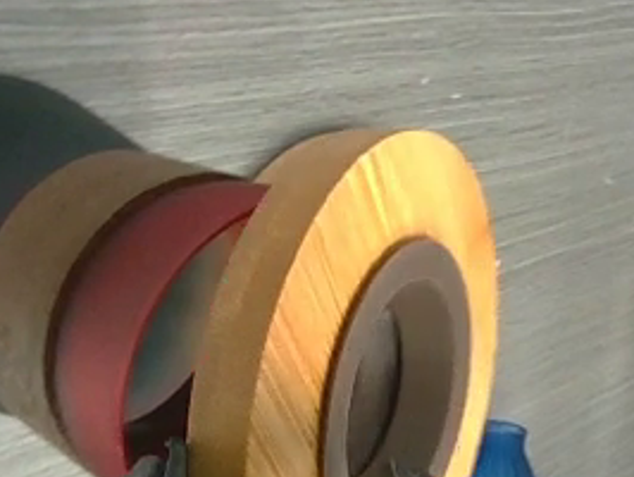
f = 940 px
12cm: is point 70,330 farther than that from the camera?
yes
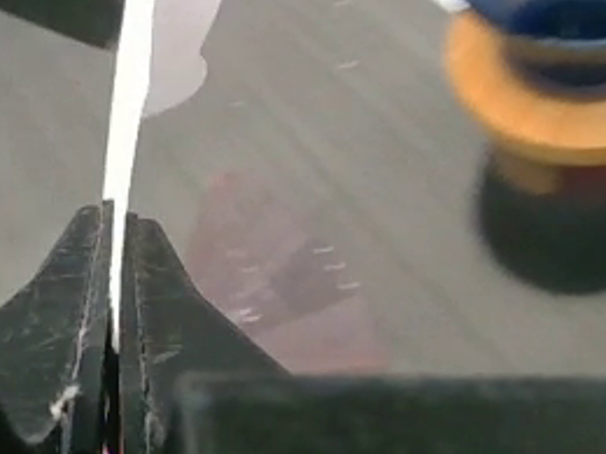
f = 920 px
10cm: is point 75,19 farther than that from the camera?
yes
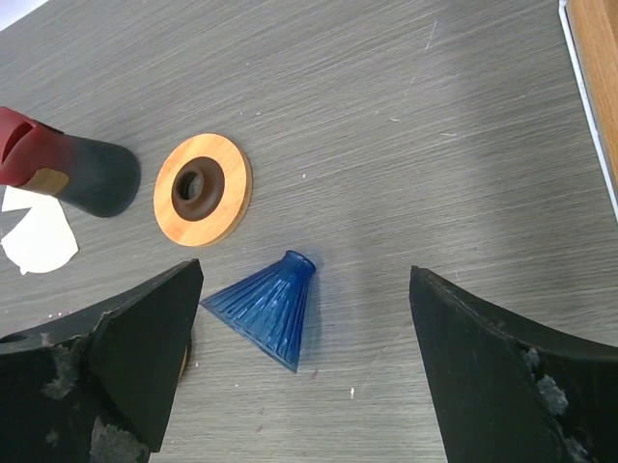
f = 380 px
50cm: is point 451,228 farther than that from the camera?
no
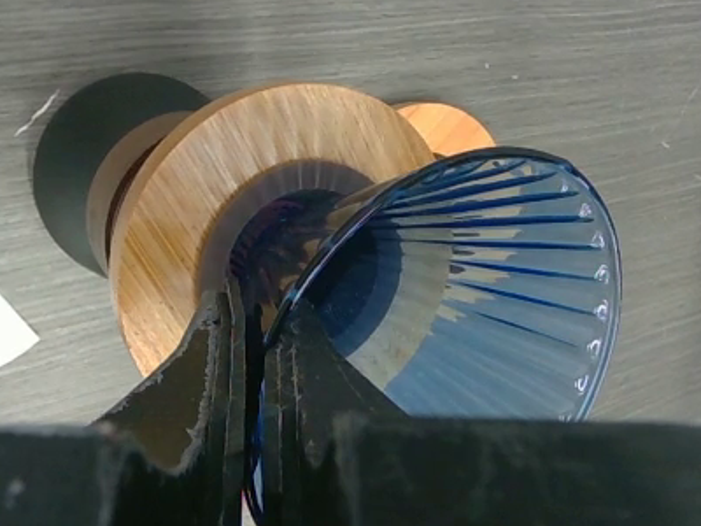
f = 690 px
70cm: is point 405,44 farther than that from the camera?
no
